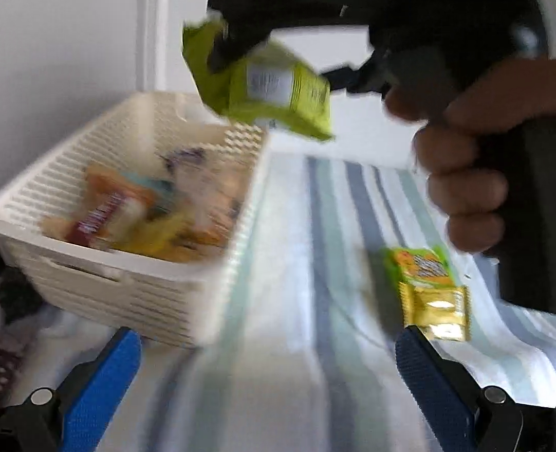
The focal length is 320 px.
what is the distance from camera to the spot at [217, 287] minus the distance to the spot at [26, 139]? Roughly -23.3 cm.
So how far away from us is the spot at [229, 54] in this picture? Somewhere near 11.5 cm.
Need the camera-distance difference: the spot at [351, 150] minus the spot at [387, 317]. Approximately 23.8 cm.
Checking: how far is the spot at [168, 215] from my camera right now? The spot at [168, 215] sits about 27.8 cm away.
